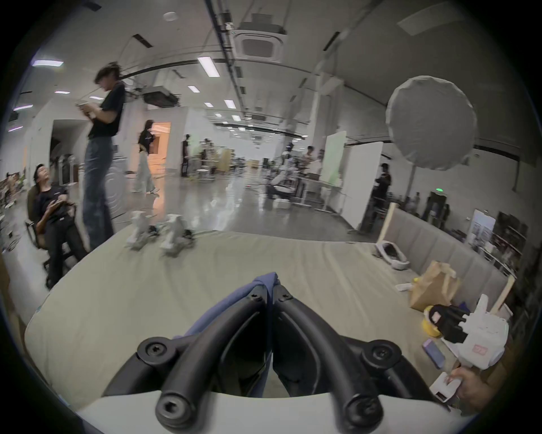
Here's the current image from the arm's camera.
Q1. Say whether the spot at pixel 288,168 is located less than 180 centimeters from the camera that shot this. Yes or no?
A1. no

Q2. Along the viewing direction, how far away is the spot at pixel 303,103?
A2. 576.2 centimeters

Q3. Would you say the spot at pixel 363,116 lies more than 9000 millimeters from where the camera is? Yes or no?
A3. no

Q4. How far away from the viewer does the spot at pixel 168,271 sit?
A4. 54.5 centimeters

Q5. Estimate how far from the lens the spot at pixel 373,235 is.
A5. 302.2 centimeters

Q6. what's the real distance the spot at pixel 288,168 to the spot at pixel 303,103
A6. 416.1 centimeters

